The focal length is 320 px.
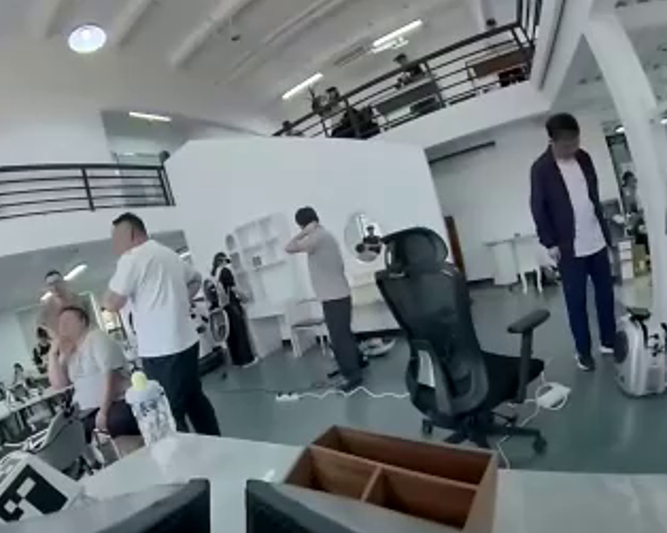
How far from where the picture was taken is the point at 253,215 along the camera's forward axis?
177.34 inches

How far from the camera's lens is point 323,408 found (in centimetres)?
242.4

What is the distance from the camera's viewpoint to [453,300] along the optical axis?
4.048 ft

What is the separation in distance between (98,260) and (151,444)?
5082 millimetres

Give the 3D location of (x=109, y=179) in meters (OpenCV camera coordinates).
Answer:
(-3.394, -1.542, 4.246)

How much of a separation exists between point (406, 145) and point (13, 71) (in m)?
5.727

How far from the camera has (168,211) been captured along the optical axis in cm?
506.8

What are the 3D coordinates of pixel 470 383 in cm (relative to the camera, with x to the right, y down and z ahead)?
(58.3, 45.3, 130.5)

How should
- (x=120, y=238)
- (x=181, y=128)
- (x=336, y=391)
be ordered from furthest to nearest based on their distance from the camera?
(x=181, y=128)
(x=336, y=391)
(x=120, y=238)

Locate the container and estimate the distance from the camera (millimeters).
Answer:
(396, 487), 268 millimeters

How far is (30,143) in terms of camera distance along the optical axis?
126.51 inches

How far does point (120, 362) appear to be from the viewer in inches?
65.54

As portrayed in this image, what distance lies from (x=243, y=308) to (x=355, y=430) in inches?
163.75

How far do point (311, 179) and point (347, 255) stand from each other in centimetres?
107.5

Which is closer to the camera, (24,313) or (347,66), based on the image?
(24,313)

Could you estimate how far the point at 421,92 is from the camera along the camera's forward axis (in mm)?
5109

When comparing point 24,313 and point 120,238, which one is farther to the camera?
point 24,313

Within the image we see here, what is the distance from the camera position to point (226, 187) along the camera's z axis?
4.643 meters
